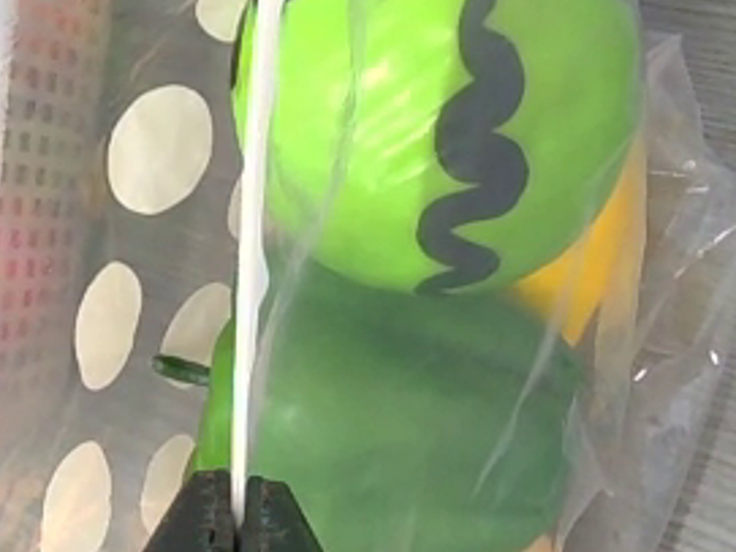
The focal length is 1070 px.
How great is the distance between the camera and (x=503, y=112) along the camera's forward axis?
0.658 feet

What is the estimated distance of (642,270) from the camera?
0.323 m

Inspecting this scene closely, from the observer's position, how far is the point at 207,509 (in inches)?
4.77

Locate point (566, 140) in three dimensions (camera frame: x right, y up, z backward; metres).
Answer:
(0.037, 0.026, -0.211)

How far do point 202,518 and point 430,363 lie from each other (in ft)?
0.385

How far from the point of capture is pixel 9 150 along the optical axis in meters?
0.298

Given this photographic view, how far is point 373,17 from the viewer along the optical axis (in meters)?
0.192

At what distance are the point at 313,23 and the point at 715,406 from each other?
185 mm

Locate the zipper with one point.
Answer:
(264,129)

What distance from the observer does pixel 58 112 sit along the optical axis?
31.2cm

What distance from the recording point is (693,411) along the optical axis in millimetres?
318

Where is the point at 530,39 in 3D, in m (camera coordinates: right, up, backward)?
(0.029, 0.042, -0.199)

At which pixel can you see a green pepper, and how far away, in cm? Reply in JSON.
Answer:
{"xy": [408, 433], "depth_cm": 22.6}

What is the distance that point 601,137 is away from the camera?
21.9 cm
